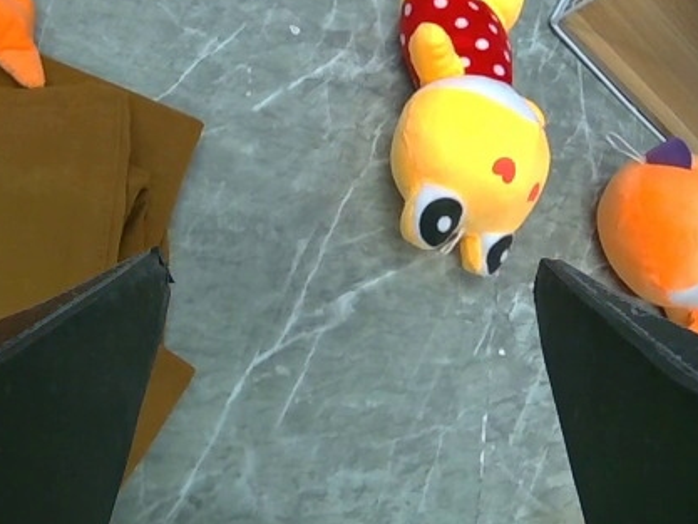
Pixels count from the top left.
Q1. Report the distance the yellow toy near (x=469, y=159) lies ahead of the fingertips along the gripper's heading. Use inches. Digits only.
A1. 6.6

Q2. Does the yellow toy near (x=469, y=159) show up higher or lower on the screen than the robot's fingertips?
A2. higher

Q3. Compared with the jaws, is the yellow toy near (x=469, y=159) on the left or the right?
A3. right

